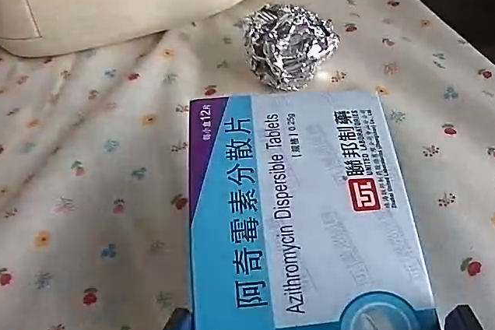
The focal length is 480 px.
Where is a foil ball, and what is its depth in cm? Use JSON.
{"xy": [287, 40], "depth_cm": 21.1}
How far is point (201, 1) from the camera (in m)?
0.263
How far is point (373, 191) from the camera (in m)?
0.135
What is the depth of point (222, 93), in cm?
24.2
